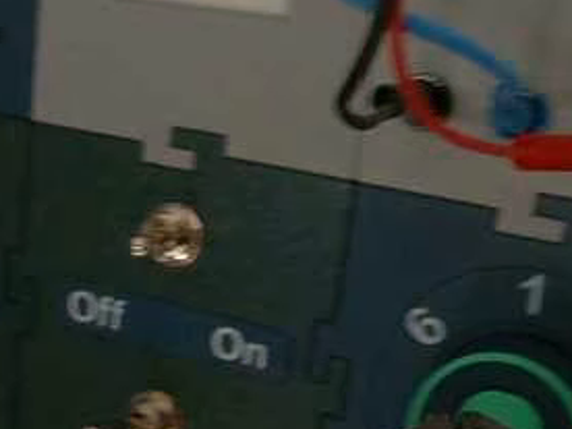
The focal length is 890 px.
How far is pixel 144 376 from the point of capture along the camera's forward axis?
0.26 metres

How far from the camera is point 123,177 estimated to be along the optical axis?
25.3cm

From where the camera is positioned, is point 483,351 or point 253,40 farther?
point 253,40

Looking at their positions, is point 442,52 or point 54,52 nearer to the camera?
point 442,52

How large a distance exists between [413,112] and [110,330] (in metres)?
0.11

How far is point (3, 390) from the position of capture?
0.28m

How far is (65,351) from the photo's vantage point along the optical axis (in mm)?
267

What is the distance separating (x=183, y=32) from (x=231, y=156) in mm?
35

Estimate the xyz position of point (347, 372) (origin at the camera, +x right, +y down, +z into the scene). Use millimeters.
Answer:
(16, 41, 228)

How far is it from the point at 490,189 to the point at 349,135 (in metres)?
0.04

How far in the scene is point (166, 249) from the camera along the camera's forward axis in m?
0.25

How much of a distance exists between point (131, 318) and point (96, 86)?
0.07 metres

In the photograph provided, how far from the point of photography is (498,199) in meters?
0.21

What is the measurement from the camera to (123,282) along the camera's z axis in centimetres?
25.6

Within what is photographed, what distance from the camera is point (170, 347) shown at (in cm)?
25.1

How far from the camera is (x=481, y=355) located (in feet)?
0.62

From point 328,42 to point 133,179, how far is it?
2.67 inches

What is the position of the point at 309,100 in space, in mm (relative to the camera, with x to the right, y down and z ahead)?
(7, -28, 227)

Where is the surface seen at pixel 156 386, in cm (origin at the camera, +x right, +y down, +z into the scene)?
(-3.6, 4.9, 25.5)

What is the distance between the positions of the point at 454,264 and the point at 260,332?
2.27 inches

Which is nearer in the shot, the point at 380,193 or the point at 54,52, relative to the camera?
the point at 380,193
